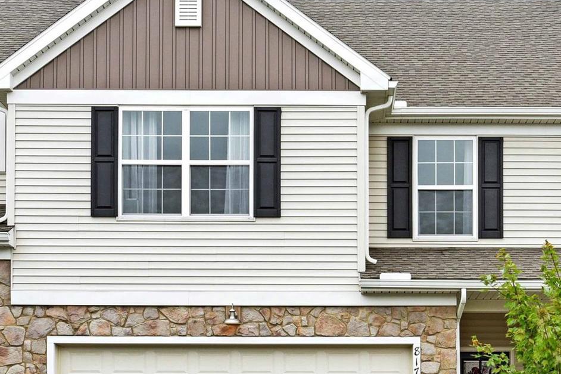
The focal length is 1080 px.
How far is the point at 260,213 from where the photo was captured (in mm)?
14794

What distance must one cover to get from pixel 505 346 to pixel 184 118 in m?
6.21

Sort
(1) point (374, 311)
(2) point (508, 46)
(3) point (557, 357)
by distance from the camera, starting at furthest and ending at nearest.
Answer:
(2) point (508, 46) > (1) point (374, 311) > (3) point (557, 357)

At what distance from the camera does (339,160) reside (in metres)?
14.9

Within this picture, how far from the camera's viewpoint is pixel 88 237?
1484 centimetres

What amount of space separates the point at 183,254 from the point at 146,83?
242cm

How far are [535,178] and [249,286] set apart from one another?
4.93m

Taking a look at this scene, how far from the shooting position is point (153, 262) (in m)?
14.8

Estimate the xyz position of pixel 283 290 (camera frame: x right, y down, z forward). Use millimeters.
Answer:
(38, 1412, 14687)

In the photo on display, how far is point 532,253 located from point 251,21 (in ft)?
17.7

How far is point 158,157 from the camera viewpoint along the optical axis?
49.2 feet

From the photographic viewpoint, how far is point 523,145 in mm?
16555

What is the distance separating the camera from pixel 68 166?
49.2 ft

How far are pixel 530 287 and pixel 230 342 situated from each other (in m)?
4.23

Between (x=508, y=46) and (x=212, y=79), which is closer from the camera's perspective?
(x=212, y=79)

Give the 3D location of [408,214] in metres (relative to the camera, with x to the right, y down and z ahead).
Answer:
(1.96, 0.42, 16.47)

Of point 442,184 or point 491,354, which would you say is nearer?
point 491,354

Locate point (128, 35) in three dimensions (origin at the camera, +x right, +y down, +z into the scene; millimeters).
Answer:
(-2108, -2094, 15197)

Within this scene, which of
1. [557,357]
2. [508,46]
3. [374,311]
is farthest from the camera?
[508,46]

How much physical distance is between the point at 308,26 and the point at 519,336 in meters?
7.06

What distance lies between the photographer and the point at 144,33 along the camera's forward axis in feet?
49.9

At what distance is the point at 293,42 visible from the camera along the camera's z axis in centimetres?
1511

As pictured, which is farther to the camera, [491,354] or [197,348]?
[197,348]
